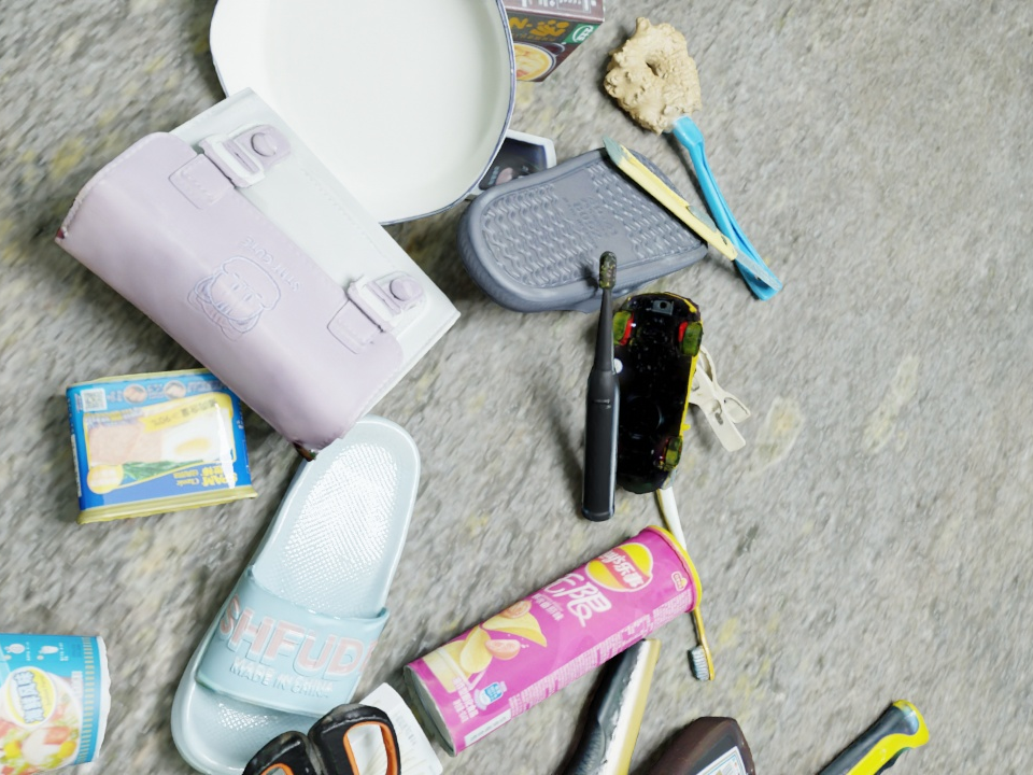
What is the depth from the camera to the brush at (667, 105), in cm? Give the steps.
Edge pixels: (613, 51), (781, 283)
Actual size across the line of sight ~ 23.9 cm
Size in the image = sqrt((781 - 613)**2 + (283 - 51)**2) = 286 px
Focal length ~ 990 px
Depth = focal length * actual size / size in the image = 990 * 23.9 / 286 = 82.7 cm
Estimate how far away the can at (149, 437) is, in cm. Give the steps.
Edge pixels: (73, 456), (245, 434)
Actual size across the line of sight ~ 10.7 cm
Size in the image = sqrt((245 - 73)**2 + (456 - 434)**2) = 173 px
Depth = focal length * actual size / size in the image = 990 * 10.7 / 173 = 61.2 cm
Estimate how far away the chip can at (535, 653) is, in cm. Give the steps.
Edge pixels: (426, 712), (688, 556)
Actual size across the line of sight ~ 21.7 cm
Size in the image = sqrt((688 - 426)**2 + (712 - 556)**2) = 305 px
Depth = focal length * actual size / size in the image = 990 * 21.7 / 305 = 70.4 cm
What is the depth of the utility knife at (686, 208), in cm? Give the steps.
Edge pixels: (603, 142), (778, 290)
Actual size across the line of sight ~ 18.1 cm
Size in the image = sqrt((778 - 603)**2 + (290 - 142)**2) = 229 px
Depth = focal length * actual size / size in the image = 990 * 18.1 / 229 = 78.2 cm
